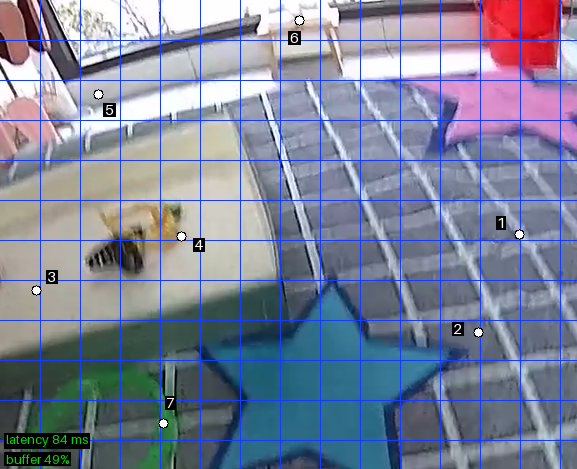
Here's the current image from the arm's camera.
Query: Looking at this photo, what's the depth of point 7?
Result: 240mm
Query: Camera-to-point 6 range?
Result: 1775mm
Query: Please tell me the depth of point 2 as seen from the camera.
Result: 261mm
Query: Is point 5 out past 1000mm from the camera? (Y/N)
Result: Y
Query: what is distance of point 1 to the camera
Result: 312mm
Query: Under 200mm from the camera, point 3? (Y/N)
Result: N
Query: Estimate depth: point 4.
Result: 354mm
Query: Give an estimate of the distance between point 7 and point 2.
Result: 162mm
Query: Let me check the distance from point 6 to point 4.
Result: 1606mm
